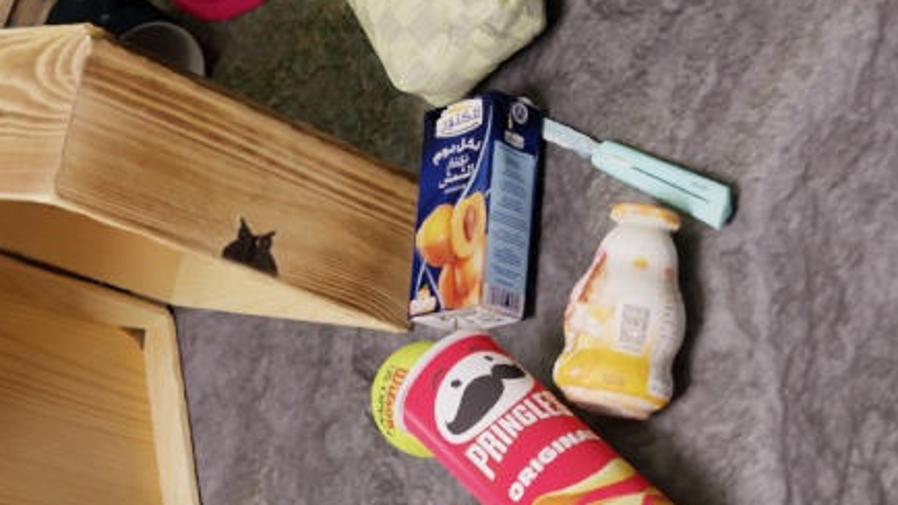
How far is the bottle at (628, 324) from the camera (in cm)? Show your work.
Opposite edges: (647, 202), (607, 413)
True size: about 11.2 cm
Apparent size = sqrt((647 - 607)^2 + (413 - 202)^2) = 215 px
Focal length: about 1900 px
Depth = focal length * true size / apparent size = 1900 * 11.2 / 215 = 99.0 cm
